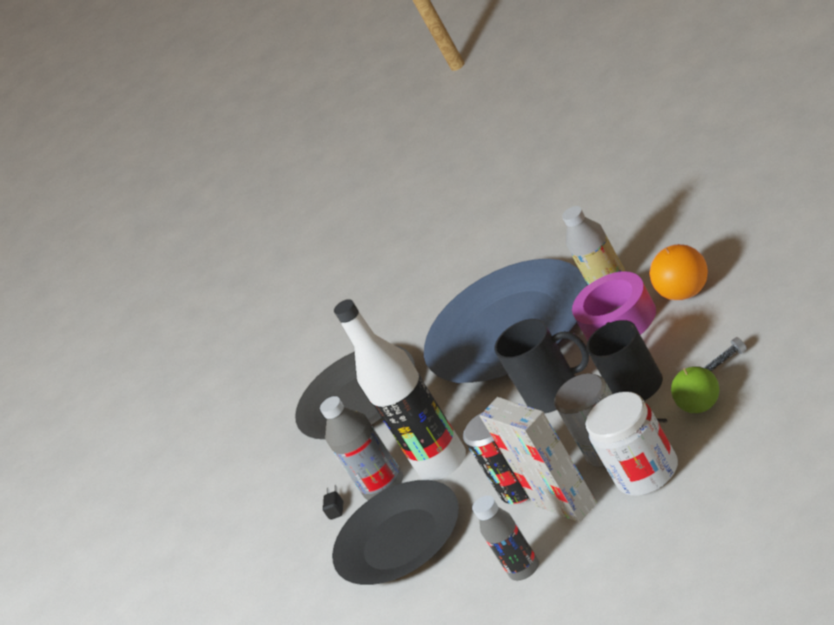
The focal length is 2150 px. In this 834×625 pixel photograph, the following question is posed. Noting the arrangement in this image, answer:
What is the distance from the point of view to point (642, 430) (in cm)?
273.2

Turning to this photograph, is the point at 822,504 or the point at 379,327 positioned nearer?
the point at 822,504

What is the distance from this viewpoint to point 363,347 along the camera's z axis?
2904 mm

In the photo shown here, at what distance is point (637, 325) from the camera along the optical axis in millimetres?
3041

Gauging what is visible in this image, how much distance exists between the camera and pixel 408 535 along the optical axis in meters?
2.94

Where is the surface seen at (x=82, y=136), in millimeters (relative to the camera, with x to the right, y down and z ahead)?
(-693, -364, 4452)

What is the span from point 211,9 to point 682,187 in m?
1.67

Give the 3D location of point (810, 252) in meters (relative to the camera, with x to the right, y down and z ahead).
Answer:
(0.552, -0.085, 3.012)

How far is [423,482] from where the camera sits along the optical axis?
299.2 cm

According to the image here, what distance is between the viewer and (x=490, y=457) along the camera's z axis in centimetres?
283.7

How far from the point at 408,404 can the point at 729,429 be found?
0.44 m

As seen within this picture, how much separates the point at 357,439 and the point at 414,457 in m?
0.08

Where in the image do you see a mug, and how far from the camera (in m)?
(624,359), 2.892 m

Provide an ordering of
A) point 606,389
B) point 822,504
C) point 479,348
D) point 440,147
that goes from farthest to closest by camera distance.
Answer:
point 440,147 > point 479,348 > point 606,389 > point 822,504

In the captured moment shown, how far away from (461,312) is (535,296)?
12.2 centimetres

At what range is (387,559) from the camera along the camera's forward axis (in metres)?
2.92

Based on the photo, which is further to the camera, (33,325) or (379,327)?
(33,325)

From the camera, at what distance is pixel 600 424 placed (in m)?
2.75
